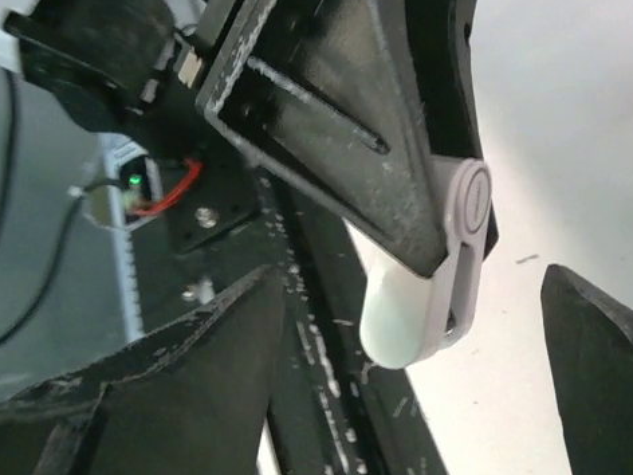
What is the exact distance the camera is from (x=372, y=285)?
171mm

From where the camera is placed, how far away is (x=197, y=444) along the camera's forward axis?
96mm

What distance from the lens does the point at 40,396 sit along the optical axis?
7.9 cm

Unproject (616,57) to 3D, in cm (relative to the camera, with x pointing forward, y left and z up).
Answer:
(33.4, -18.9, 11.5)

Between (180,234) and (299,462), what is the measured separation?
18.3 centimetres

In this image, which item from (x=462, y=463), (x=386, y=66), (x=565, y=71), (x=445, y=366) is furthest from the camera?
(x=565, y=71)

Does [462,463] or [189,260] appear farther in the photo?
[189,260]

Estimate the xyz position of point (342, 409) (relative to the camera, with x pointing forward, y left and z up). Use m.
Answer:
(0.332, -0.016, -0.097)

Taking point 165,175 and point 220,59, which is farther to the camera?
point 165,175

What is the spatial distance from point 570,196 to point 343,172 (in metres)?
0.202

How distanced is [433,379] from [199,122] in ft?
0.805

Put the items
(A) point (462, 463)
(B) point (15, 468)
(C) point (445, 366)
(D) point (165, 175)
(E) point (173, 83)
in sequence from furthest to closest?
1. (D) point (165, 175)
2. (E) point (173, 83)
3. (C) point (445, 366)
4. (A) point (462, 463)
5. (B) point (15, 468)

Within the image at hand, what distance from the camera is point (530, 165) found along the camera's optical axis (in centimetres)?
33.4

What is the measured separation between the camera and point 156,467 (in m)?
0.082

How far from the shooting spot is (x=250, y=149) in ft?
0.577

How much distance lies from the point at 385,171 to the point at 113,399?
10.4 centimetres

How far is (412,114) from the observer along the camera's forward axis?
156 mm

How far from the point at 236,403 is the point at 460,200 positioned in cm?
8.5

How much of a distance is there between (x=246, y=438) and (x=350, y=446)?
0.709 ft

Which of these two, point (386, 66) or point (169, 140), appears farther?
point (169, 140)

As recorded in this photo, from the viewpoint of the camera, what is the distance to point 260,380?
0.428 ft

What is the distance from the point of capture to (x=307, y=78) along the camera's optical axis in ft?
0.567

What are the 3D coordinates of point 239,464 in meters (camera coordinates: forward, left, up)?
(0.118, 0.014, -0.044)
